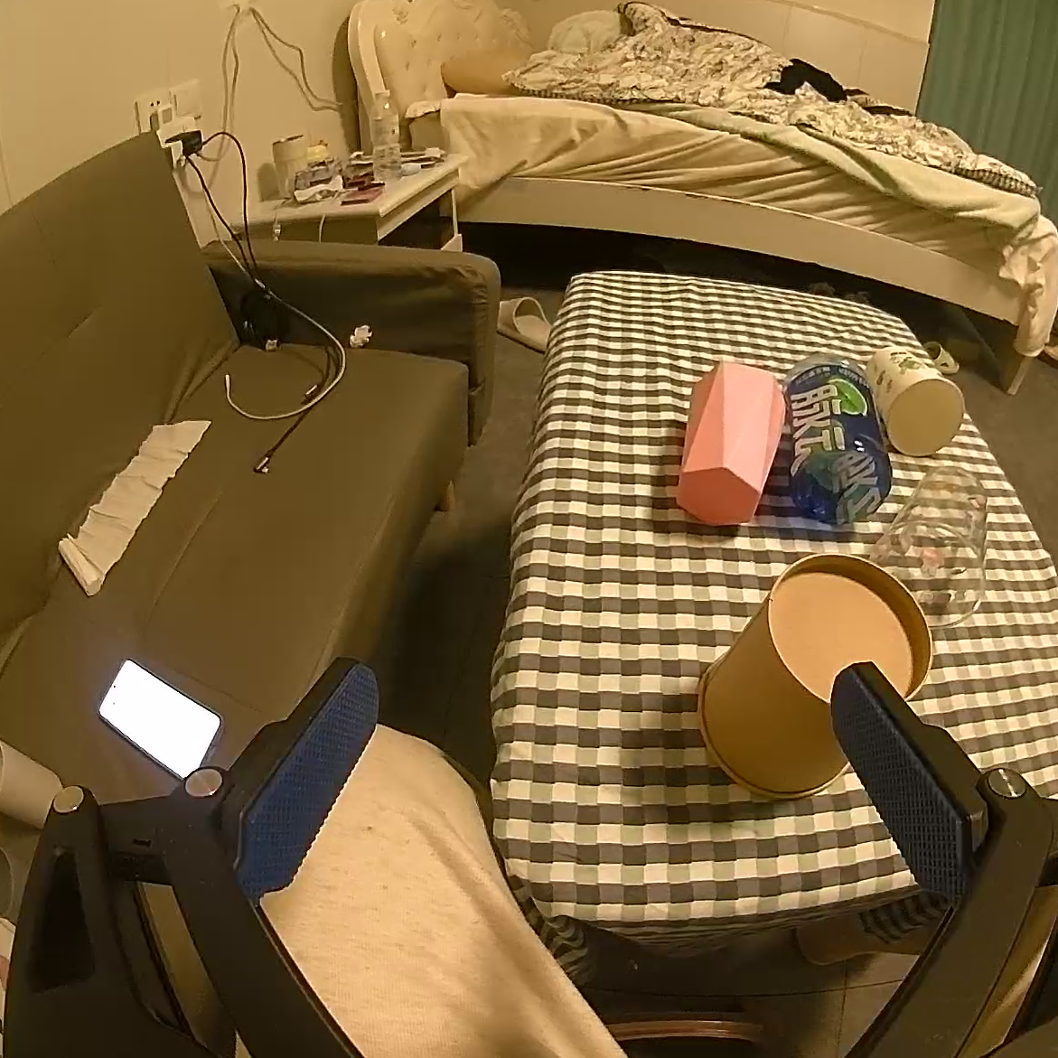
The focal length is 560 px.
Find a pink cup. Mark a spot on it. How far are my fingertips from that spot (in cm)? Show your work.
Where the fingertips would meet: pixel (602, 651), depth ≈ 13.1 cm
Pink cup: pixel (728, 454), depth ≈ 30.9 cm
Ahead = object depth - fingertip depth = 30.9 - 13.1 = 17.8 cm
Right of the fingertips ≈ 7.1 cm
Down from the fingertips ≈ -6.4 cm
Distance = sqrt(ahead^2 + right^2 + down^2) = sqrt(17.8^2 + 7.1^2 + (-6.4)^2) = 20.2 cm
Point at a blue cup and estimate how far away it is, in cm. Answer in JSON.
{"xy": [837, 450], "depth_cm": 30.4}
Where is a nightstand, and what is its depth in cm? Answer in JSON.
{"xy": [392, 209], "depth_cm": 91.4}
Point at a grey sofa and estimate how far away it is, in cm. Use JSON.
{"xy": [255, 529], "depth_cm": 56.1}
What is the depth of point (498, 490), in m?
1.047
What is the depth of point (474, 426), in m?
0.911
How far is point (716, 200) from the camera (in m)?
1.272
